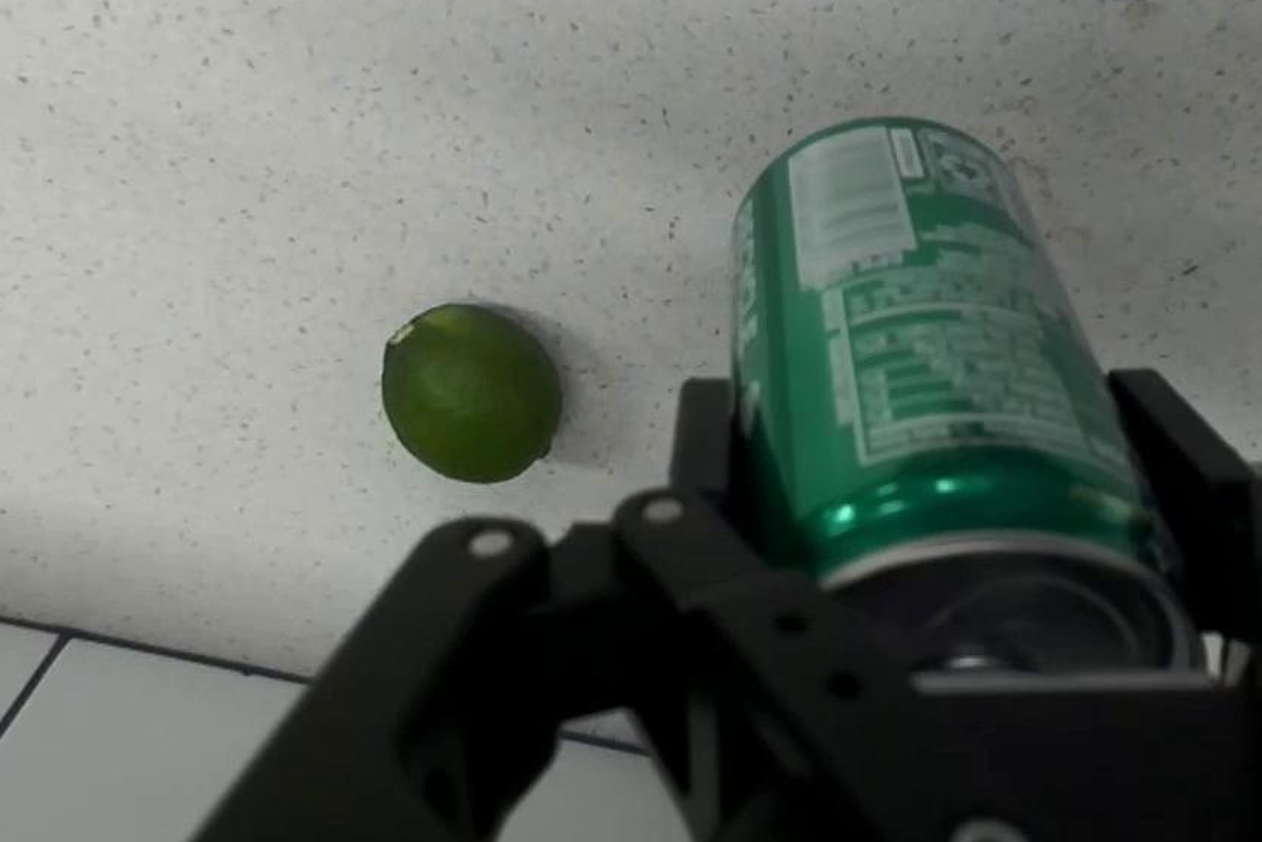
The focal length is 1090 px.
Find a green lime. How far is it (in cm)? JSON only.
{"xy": [473, 391], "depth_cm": 36.5}
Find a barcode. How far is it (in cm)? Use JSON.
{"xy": [845, 184], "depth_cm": 17.3}
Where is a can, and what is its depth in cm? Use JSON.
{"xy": [944, 480], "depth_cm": 12.3}
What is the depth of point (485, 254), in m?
0.392
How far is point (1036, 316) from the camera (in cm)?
15.0
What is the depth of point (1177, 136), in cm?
35.6
